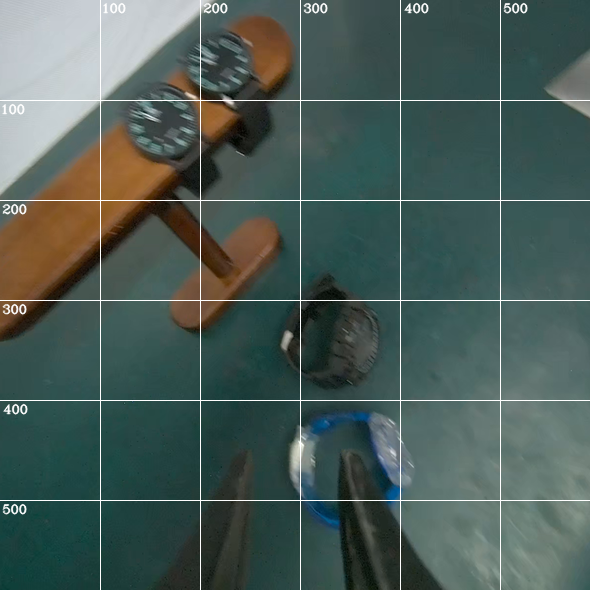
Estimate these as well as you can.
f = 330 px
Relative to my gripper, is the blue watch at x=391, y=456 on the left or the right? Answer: right
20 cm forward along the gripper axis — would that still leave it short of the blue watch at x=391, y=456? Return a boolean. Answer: False
